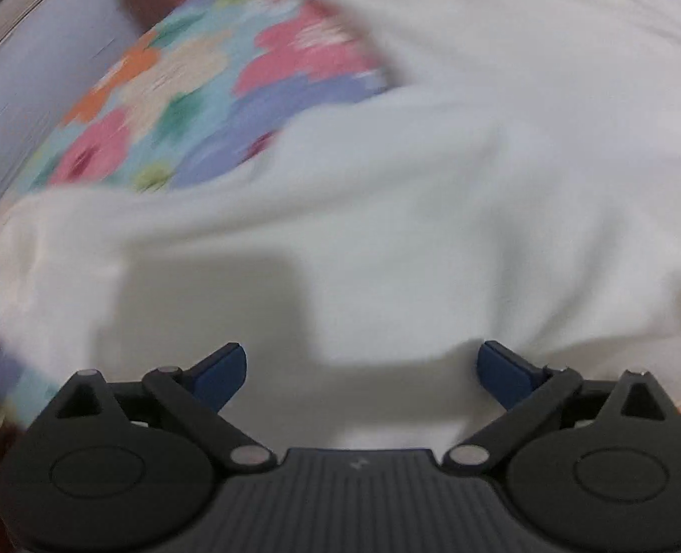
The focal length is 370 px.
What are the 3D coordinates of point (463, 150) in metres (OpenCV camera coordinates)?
(0.057, -0.059, 0.162)

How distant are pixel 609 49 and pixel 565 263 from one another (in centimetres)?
18.3

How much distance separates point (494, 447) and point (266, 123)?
0.702 ft

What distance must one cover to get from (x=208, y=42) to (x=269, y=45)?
9.4 centimetres

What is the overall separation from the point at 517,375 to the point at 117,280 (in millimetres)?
206

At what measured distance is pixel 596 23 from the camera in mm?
184

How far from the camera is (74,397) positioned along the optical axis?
0.246ft

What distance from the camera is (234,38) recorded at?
0.294 meters

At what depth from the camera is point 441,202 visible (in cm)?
15.4

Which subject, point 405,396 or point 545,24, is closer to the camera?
point 405,396

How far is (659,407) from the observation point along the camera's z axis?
0.063 meters

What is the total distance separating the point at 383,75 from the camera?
8.20 inches

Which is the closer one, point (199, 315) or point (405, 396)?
point (405, 396)

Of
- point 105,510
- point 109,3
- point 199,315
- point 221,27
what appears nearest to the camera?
point 105,510

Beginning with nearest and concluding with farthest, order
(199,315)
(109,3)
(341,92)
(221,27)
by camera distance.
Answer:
1. (199,315)
2. (341,92)
3. (221,27)
4. (109,3)

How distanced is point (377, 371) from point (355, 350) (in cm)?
1.1

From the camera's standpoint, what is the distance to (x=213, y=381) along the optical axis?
4.35 inches

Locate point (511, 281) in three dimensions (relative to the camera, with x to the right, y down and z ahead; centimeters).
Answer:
(6.5, 0.2, 13.3)

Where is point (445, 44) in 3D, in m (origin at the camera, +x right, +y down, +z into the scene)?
(0.066, -0.152, 0.204)

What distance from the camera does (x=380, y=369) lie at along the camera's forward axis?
0.435 ft

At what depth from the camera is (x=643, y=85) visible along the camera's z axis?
15.4 cm

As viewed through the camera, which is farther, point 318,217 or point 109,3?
point 109,3

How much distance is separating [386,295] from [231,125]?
0.163 m
